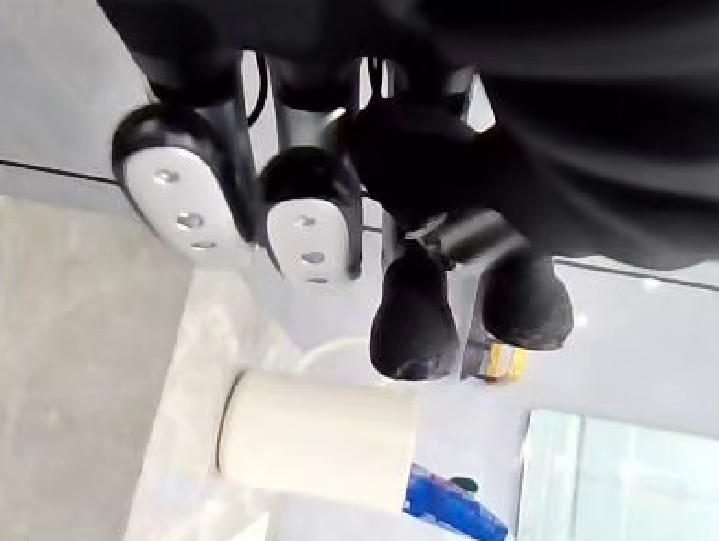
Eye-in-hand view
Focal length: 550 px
In this image, the depth of the point at (611, 251) is roughly 76 mm.
The distance from the camera to the point at (230, 59) is 86 mm.
The 3D distance between the point at (341, 190) and the point at (661, 201) comes to 54 mm.
Out of the point at (661, 201) and the point at (381, 322), closest to the camera is the point at (661, 201).
From the viewpoint of this photo, the point at (341, 190) is 100 mm away.
From the lens, the point at (418, 304) is about 113 mm away.
